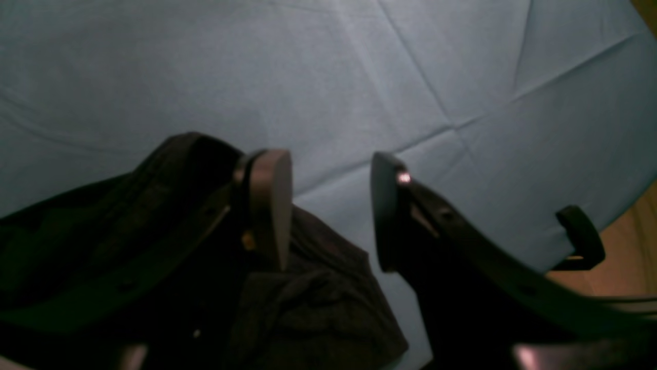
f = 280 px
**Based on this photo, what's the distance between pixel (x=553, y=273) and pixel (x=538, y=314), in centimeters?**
30.7 centimeters

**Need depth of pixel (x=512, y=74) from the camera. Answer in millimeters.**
345 millimeters

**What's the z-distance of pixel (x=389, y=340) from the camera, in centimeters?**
21.6 centimeters

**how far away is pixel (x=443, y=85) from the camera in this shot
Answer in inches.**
12.6 inches

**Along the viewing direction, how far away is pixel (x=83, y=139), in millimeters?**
225 millimeters

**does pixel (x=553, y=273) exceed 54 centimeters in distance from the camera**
nope

